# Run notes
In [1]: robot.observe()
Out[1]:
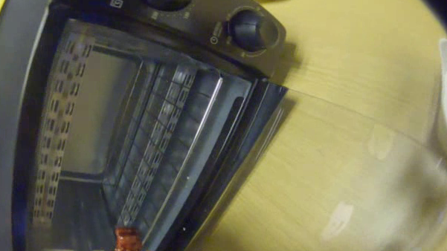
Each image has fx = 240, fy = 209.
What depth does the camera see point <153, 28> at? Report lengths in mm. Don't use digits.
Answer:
one hundred thirty-five millimetres
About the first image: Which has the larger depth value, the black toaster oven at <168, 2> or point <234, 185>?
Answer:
point <234, 185>
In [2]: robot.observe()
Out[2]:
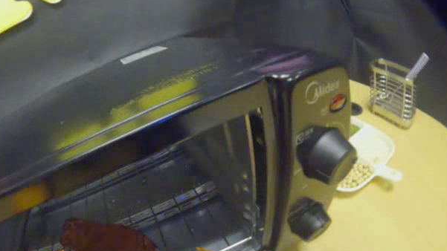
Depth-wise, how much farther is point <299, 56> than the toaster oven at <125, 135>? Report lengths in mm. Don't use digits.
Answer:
thirty-nine millimetres
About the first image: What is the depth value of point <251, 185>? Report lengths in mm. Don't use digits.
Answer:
two hundred thirty-three millimetres
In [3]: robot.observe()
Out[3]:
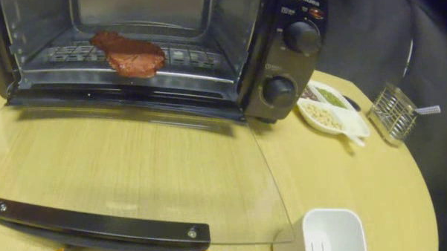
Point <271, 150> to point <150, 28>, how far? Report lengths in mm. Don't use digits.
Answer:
three hundred twenty-six millimetres
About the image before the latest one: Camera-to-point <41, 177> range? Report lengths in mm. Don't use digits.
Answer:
seventy-five millimetres
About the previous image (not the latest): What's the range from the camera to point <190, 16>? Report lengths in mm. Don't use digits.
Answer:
four hundred sixty-two millimetres
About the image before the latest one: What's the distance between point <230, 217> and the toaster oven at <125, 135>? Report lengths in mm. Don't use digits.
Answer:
one hundred sixty-six millimetres
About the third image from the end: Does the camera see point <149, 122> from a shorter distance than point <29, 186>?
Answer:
no
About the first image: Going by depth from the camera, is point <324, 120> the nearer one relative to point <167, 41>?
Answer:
no
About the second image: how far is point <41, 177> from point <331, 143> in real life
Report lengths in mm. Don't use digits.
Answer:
one hundred forty-five millimetres
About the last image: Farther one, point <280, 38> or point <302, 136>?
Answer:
point <302, 136>
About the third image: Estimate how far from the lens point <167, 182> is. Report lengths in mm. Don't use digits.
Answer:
one hundred ninety-four millimetres
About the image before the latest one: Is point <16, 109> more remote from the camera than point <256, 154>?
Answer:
yes
